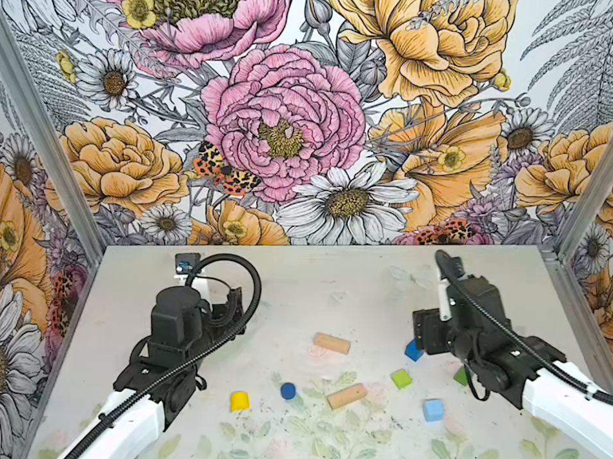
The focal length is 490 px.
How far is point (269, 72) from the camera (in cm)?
93.0
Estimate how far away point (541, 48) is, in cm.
90.4
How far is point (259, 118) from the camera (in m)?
0.998
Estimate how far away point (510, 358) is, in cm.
59.2
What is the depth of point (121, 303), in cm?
111.2
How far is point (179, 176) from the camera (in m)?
1.097
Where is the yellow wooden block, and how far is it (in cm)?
(239, 400), 96.0 cm
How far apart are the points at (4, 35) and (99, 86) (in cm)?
16.1
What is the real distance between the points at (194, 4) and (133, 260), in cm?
60.7
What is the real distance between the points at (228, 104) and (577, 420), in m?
0.817
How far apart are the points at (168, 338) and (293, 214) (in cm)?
63.6
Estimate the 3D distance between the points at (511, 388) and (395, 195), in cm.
65.4
